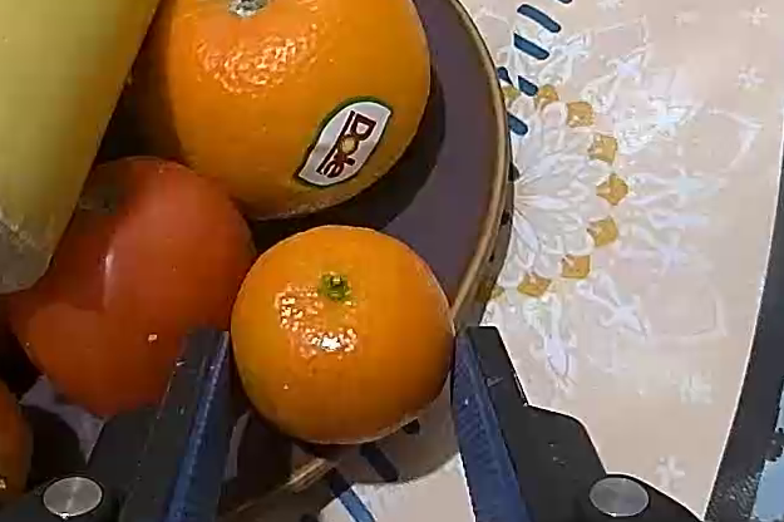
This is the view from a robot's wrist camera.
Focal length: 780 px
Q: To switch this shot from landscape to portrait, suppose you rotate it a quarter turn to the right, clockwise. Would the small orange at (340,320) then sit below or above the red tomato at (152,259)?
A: Below.
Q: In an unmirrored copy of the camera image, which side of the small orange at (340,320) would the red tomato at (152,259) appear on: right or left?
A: Left.
